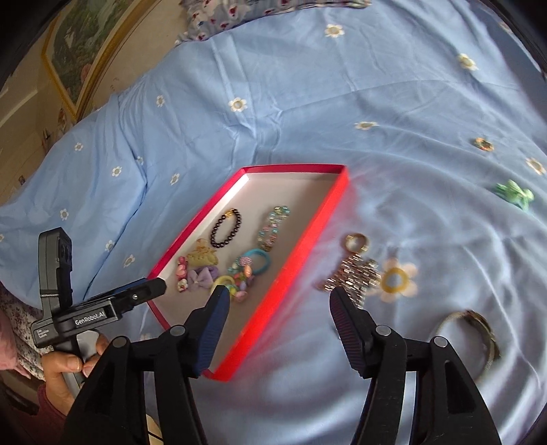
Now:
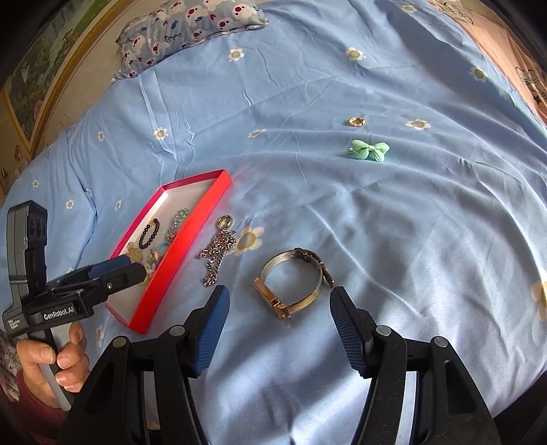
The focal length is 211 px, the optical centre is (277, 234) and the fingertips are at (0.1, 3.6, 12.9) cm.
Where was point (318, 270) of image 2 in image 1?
[486, 340]
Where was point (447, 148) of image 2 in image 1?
out of view
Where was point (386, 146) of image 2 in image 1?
[531, 195]
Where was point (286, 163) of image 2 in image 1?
[430, 180]
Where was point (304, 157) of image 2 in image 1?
[454, 180]
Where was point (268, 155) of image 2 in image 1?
[404, 163]
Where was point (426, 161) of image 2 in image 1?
out of view
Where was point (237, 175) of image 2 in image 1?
[358, 177]
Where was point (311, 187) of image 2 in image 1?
[464, 222]
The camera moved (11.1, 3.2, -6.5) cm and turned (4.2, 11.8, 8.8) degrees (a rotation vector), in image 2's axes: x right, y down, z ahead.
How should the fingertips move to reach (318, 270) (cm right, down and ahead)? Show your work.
In image 1: (486, 340)
Lens distortion: too large to triangulate
Depth by eye ≈ 16.7 cm
Right of the camera = (x - centre x) × depth / focal length = (318 - 277) × 16.7 / 211 = 3.2 cm
Down from the camera = (y - centre y) × depth / focal length = (270 - 234) × 16.7 / 211 = 2.8 cm
From the fingertips = (right, down, depth) - fingertips = (3.2, 2.8, 16.7) - (0.1, 3.6, 12.9) = (3.1, -0.8, 3.8) cm
Between the fingers? no
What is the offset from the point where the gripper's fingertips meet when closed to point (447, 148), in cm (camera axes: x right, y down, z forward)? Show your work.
In image 1: out of view, so can't triangulate
Depth by eye ≈ 18.9 cm
Right of the camera ≈ 21.9 cm
Down from the camera ≈ -11.1 cm
From the fingertips = (right, down, depth) - fingertips = (21.9, -11.1, 18.9) - (0.1, 3.6, 12.9) = (21.8, -14.7, 6.0) cm
Between the fingers? no
